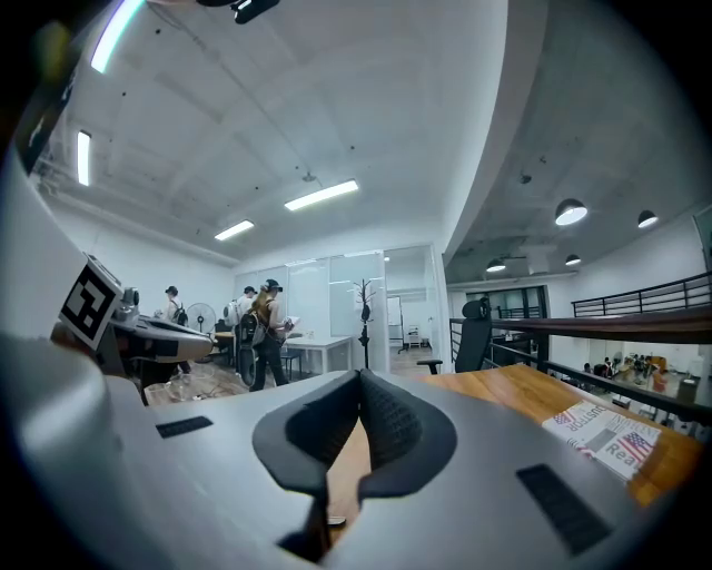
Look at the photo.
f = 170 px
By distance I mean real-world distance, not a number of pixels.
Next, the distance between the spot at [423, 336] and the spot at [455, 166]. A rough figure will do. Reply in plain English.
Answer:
They're about 5.3 meters apart.
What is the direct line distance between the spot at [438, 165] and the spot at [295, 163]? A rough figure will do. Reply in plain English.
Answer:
About 2.5 meters, straight-line.
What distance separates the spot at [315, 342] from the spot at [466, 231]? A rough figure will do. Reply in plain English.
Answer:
It's about 2.8 meters.
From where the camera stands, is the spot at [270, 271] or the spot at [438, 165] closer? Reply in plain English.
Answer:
the spot at [438, 165]
